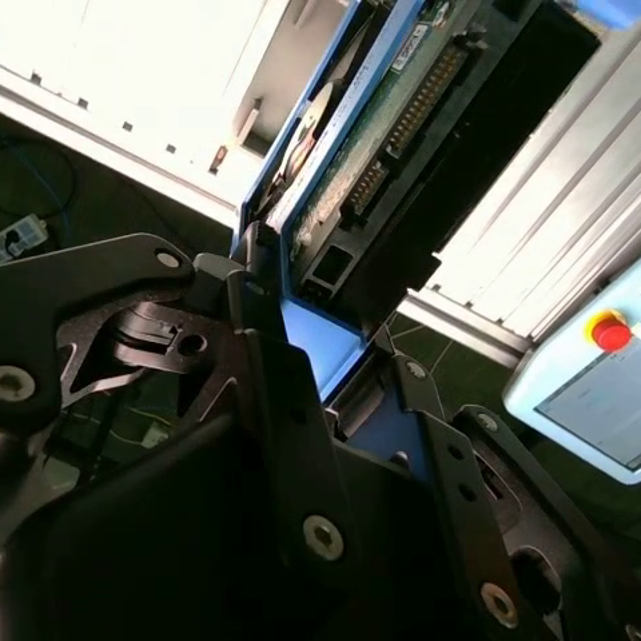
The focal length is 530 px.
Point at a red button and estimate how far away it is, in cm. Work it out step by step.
Pixel: (612, 334)
Edge pixels: (598, 323), (625, 346)
Apparent size = √((625 − 598)² + (346 − 323)²) = 35 px
Physical size ≈ 3.1 cm
Distance = focal length × physical size / apparent size = 530 × 3.1 / 35 = 46.9 cm
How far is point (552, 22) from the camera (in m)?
0.10
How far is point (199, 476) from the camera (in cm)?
7.4
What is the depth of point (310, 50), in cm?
40.2
